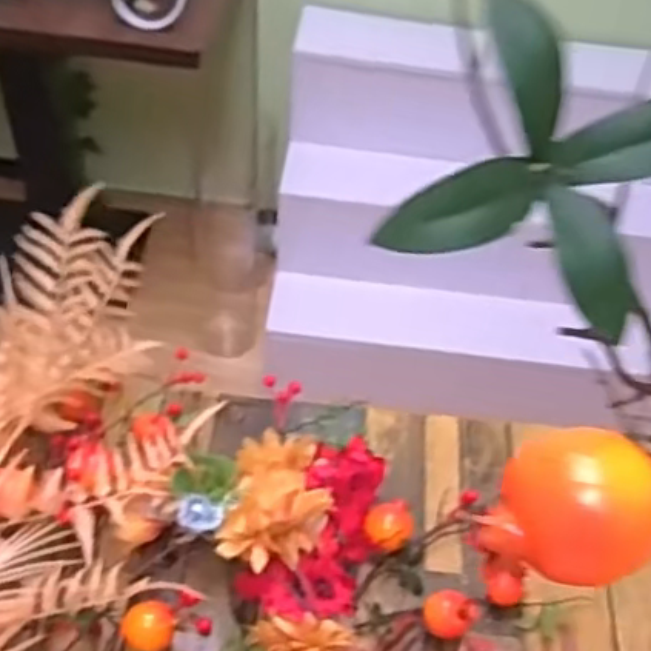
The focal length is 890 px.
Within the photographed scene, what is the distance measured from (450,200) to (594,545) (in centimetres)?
11.6

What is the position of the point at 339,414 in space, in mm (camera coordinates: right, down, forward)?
(16, 104, 1008)

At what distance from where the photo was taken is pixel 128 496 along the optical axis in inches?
32.36

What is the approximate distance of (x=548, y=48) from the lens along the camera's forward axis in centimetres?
17.7

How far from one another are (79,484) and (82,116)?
151.7 centimetres

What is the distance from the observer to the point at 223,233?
1896 millimetres

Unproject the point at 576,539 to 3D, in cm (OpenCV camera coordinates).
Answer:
(7.0, 5.9, 23.8)

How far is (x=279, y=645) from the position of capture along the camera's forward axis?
2.187ft

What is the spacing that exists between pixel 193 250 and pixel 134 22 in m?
0.503

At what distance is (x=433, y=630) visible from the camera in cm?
78.8

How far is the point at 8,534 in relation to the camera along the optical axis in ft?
2.542

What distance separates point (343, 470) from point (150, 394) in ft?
0.851

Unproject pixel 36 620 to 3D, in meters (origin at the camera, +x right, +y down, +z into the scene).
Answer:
(-0.258, 0.264, 0.769)

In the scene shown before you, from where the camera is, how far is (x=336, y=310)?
1887mm

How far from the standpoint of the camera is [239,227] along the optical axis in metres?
1.892

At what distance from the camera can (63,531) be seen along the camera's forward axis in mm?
806
